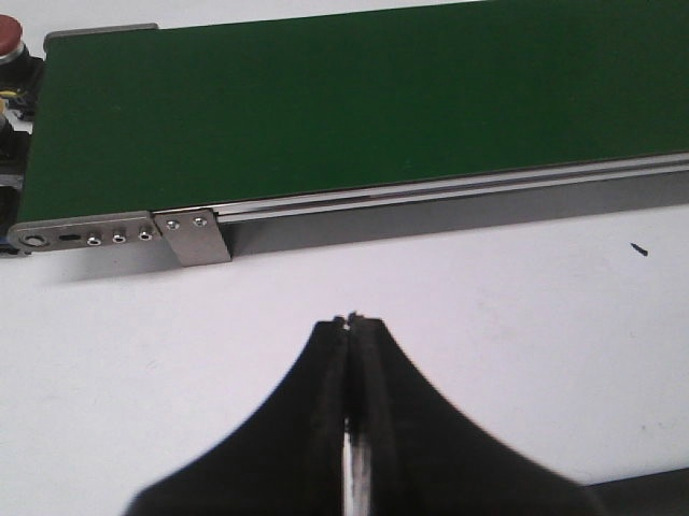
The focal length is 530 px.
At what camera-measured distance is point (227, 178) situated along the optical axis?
1.041 feet

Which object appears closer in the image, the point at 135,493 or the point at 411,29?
the point at 135,493

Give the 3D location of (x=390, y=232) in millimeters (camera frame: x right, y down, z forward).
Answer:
(32, -1, 381)

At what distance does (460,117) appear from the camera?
340 mm

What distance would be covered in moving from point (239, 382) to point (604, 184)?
0.986ft

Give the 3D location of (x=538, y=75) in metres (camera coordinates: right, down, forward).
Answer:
(0.130, -0.106, 0.356)

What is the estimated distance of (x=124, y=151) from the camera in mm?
326

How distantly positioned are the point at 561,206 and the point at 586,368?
12.0 cm

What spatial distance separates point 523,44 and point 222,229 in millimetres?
246

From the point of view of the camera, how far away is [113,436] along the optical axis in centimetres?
31.3

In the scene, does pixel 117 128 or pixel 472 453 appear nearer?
pixel 472 453

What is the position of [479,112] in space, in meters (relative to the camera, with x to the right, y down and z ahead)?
(0.087, -0.079, 0.342)

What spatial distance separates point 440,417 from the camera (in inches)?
3.05

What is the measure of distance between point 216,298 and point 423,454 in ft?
1.001

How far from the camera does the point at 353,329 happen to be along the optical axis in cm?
11.7

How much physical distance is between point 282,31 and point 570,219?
247 millimetres

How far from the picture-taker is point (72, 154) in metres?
0.324

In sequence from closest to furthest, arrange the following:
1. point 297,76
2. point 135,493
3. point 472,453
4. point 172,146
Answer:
point 472,453, point 135,493, point 172,146, point 297,76

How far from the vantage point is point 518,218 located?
387 mm

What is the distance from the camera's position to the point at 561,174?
1.071 ft

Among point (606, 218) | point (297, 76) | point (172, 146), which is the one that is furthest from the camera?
point (606, 218)

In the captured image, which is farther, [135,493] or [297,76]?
[297,76]

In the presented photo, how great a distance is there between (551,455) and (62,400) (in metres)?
0.293
